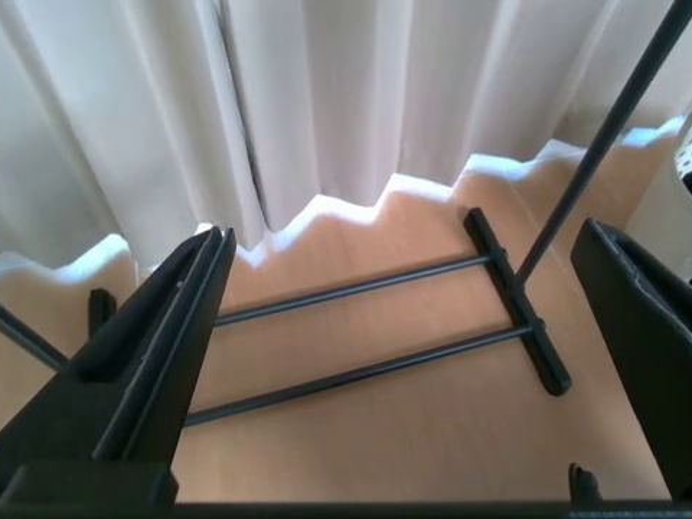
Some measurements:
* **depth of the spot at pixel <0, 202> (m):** 0.800
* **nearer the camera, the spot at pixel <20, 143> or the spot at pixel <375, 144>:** spot at pixel <20, 143>
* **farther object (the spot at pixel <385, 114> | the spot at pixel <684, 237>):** spot at pixel <385, 114>
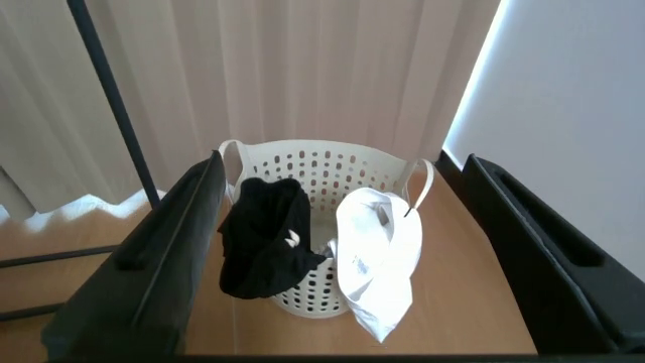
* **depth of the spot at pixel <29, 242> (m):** 0.974
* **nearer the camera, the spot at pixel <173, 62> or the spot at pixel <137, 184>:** spot at pixel <173, 62>
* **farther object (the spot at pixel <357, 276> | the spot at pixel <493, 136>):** spot at pixel <493, 136>
